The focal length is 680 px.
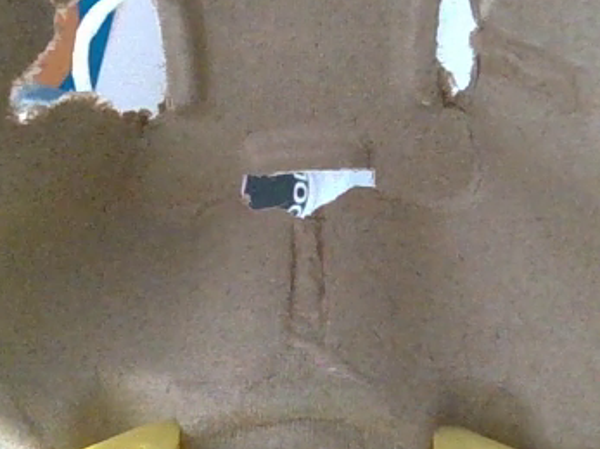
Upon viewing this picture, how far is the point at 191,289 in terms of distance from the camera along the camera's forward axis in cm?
9.4

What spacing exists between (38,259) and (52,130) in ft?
0.055

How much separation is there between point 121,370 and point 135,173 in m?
0.028

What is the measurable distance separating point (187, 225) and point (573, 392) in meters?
0.056

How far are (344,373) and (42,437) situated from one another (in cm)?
4.0

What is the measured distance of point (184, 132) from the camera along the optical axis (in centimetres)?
9.6

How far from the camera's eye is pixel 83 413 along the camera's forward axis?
0.294 feet

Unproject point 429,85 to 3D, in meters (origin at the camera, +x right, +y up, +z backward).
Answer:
(0.017, 0.019, -0.090)

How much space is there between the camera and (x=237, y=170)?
0.319ft

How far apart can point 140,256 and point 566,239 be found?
0.187 feet

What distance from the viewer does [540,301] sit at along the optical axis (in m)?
0.087

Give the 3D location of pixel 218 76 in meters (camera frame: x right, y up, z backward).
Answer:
(-0.011, 0.020, -0.092)

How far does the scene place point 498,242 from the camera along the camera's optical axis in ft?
0.297

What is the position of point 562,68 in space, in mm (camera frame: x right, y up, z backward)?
(30, 18, -78)

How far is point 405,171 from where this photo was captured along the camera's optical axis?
3.71 inches

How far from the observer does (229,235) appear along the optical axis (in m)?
0.096

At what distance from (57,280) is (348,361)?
4.0 cm

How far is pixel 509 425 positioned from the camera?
0.287 feet
